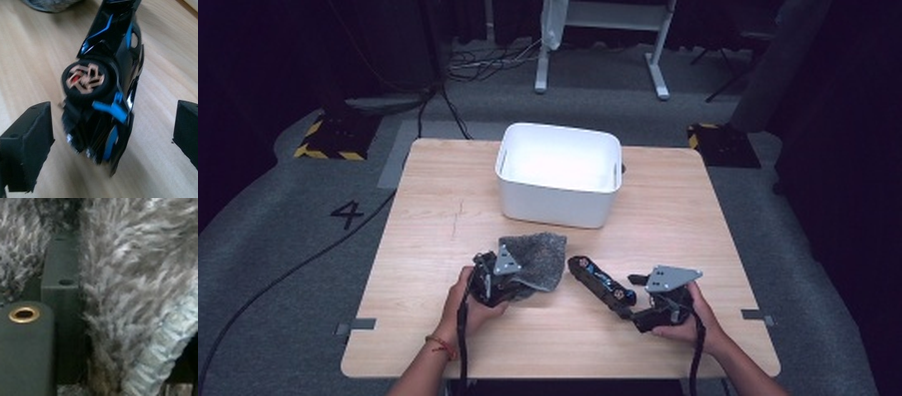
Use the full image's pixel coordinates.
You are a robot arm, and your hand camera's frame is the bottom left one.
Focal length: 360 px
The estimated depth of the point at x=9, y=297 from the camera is 4.2 inches.
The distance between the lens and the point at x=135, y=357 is 3.0 inches.
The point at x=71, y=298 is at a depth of 3.3 inches.
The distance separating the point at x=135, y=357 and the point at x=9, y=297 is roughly 1.8 inches.
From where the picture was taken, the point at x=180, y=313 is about 2.9 inches away.
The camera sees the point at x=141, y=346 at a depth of 3.0 inches.
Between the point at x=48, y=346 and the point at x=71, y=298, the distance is 0.7 inches.
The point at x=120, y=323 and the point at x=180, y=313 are 0.5 inches apart.
